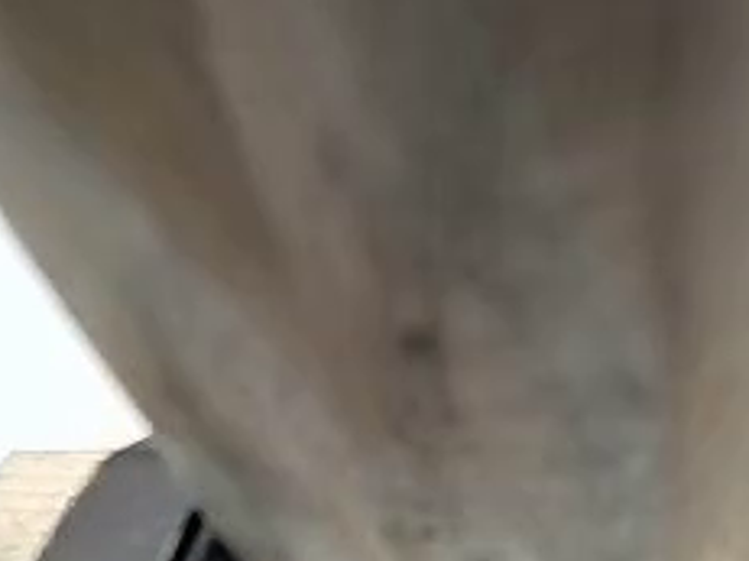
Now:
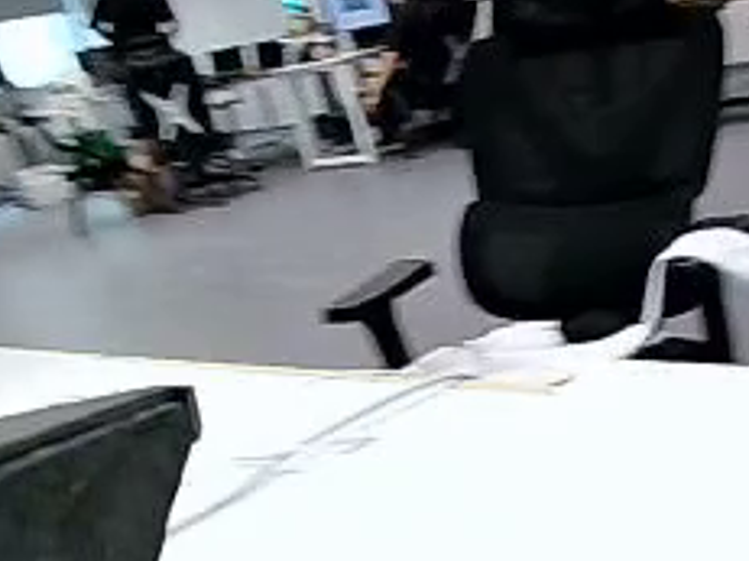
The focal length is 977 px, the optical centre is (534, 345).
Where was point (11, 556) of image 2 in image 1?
on the gripper
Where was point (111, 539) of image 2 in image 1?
on the gripper
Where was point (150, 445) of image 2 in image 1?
on the gripper
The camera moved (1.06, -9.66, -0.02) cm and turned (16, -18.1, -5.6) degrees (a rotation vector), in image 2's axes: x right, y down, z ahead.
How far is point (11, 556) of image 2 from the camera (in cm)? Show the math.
Same point in image 1: it moves with the camera, so can't triangulate
Depth by eye ~ 6.8 cm
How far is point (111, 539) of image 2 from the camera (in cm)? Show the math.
Same point in image 1: it moves with the camera, so can't triangulate
Depth by eye ~ 8.3 cm
